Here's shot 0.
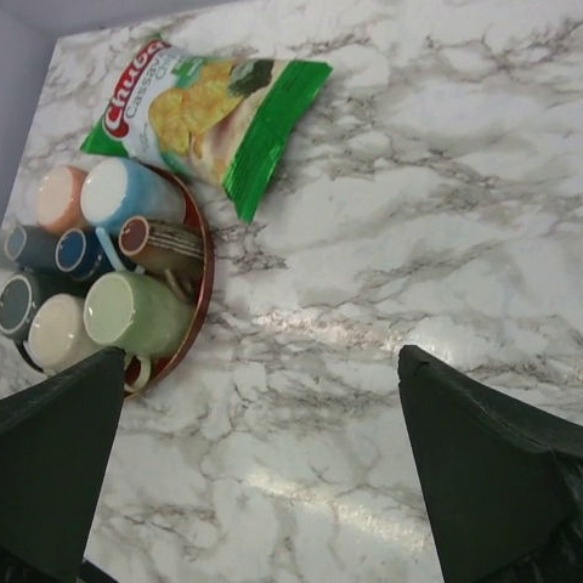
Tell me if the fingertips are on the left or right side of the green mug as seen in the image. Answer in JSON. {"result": "right"}
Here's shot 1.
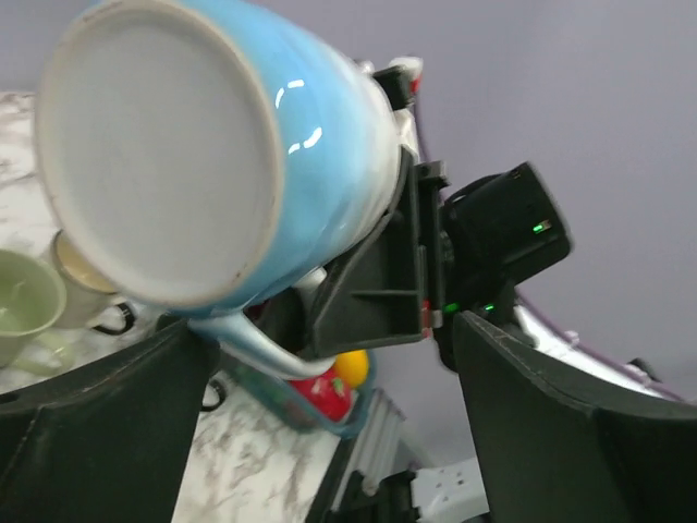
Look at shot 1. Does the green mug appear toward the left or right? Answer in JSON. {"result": "left"}
